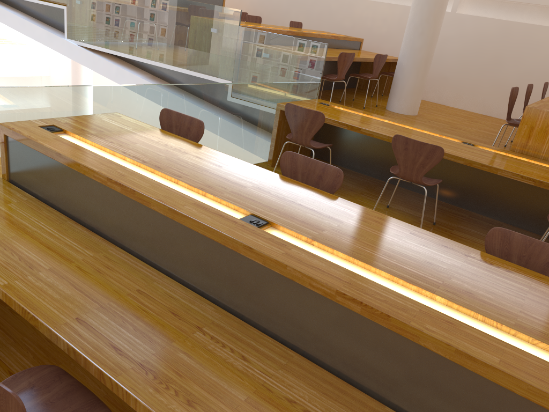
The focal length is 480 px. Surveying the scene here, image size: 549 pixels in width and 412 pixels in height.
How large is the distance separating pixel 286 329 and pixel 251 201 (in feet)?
2.00

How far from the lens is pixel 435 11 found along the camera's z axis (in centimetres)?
580

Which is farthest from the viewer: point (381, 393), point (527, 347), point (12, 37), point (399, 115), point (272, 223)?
point (12, 37)

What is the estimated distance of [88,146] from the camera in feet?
8.14

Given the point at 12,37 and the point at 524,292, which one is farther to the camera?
the point at 12,37

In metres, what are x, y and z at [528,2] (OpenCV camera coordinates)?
(3.62, -2.90, 6.77)

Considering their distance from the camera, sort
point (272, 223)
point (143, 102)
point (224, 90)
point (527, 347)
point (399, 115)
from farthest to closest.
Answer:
point (399, 115) > point (224, 90) > point (143, 102) > point (272, 223) > point (527, 347)

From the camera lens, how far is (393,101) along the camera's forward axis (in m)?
6.31

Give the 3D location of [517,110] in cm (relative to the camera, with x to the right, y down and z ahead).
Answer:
(367, -144, 718)

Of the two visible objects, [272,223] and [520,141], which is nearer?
[272,223]

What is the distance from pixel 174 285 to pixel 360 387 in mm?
837

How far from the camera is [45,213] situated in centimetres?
235

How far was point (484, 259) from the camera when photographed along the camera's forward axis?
1.92 meters

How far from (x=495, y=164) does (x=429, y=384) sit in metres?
2.46

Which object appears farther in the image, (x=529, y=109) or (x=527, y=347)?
(x=529, y=109)

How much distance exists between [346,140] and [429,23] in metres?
2.22

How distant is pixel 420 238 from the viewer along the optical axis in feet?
6.58

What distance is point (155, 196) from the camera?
1.98 meters

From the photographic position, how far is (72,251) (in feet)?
6.78

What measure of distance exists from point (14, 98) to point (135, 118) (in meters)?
0.81

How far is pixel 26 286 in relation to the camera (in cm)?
179

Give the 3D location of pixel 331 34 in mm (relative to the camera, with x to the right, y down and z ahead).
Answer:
(846, -2562, 7110)

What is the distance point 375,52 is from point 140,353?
714cm
